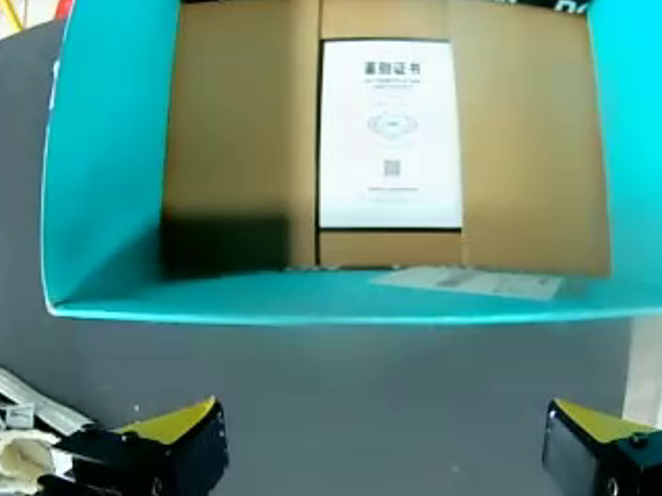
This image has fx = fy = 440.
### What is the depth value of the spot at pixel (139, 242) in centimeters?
33 centimetres.

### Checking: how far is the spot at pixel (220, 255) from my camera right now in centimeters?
36 centimetres.

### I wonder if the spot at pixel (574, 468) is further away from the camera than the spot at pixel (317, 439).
No.

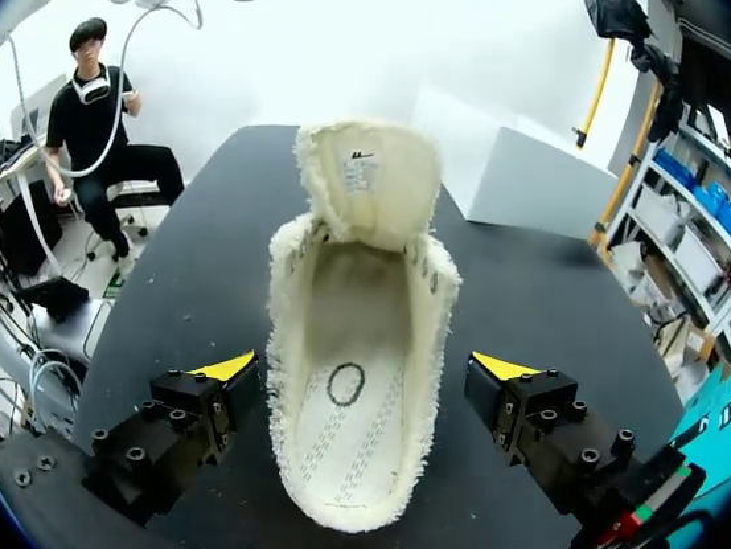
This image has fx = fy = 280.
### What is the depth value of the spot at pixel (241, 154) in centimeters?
42 centimetres.

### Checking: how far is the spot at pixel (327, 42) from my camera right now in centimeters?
98 centimetres.

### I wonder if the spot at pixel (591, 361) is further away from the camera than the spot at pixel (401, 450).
Yes.

